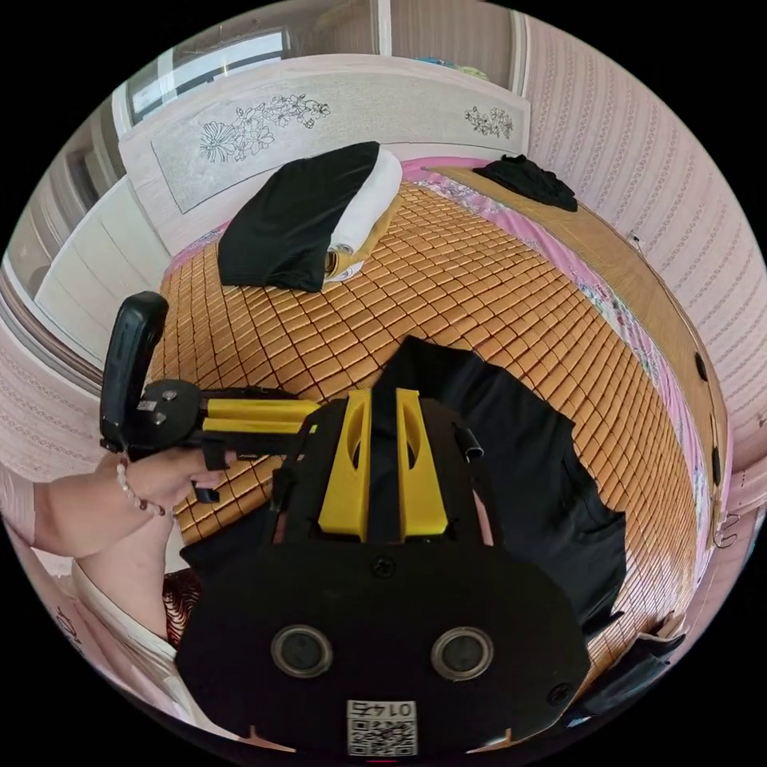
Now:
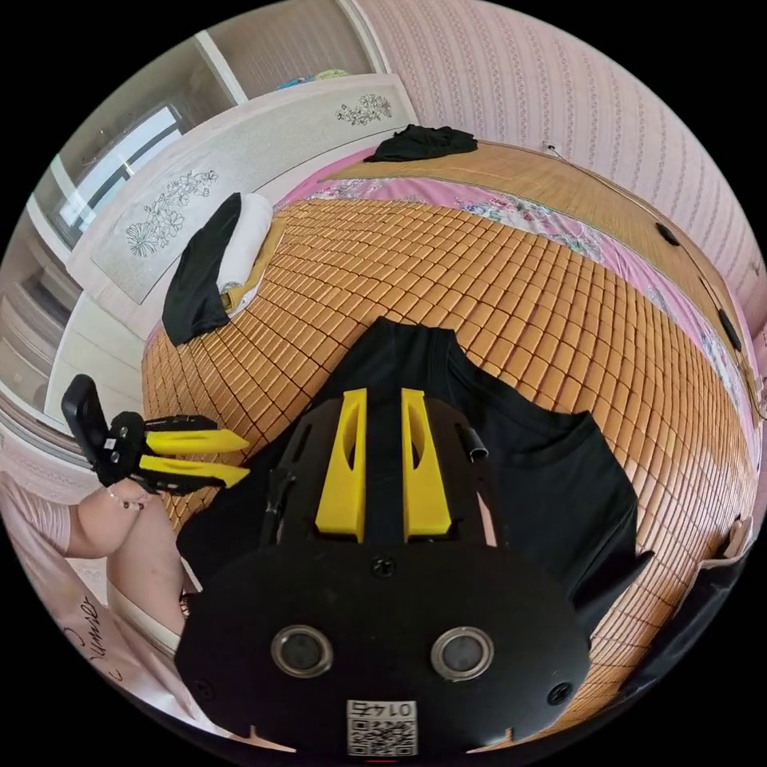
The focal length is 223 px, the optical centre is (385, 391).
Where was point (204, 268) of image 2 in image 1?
[316, 212]
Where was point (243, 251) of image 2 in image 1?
[367, 213]
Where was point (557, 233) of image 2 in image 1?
[636, 347]
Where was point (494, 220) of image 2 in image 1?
[598, 310]
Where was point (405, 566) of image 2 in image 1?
on the gripper
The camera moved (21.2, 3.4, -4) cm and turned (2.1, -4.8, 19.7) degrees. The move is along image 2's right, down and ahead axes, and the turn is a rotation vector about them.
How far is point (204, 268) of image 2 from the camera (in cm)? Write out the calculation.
In image 1: (316, 212)
Lens distortion: too large to triangulate
Depth by eye ≈ 35.0 cm
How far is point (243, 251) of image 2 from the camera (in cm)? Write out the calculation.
In image 1: (367, 213)
Lens distortion: too large to triangulate
Depth by eye ≈ 38.2 cm
